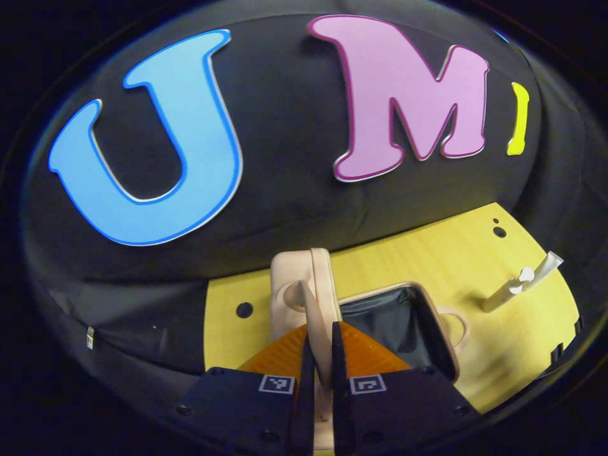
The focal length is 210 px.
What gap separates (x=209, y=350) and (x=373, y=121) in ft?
2.10

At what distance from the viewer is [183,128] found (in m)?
0.17

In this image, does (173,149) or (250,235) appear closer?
(173,149)

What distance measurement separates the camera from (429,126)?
0.788ft

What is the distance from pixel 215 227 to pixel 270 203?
0.355 ft

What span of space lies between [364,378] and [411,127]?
1.077 ft

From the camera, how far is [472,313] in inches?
12.83

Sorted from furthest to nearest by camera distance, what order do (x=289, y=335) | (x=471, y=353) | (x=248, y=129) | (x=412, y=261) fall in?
(x=412, y=261), (x=471, y=353), (x=248, y=129), (x=289, y=335)

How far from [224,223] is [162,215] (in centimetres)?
11.0

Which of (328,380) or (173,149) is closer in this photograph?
(328,380)

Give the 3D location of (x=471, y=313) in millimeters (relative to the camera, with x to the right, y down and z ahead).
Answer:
(397, 237, 328)

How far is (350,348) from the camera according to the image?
0.318ft

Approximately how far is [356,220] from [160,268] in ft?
1.55

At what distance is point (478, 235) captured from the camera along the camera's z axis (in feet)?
1.61

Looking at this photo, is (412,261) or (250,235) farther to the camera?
(412,261)

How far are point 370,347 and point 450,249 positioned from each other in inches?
21.87

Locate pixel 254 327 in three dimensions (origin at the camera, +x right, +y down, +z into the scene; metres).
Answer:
(-0.130, 0.275, 0.445)

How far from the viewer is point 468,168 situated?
34.4 cm

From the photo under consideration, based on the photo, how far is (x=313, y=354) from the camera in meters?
0.10

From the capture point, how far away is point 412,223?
50.4cm

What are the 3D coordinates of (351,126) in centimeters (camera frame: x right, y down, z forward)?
(5.6, -14.7, 22.6)

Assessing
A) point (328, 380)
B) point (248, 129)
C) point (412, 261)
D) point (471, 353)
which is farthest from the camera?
point (412, 261)

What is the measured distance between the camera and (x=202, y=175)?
0.747ft
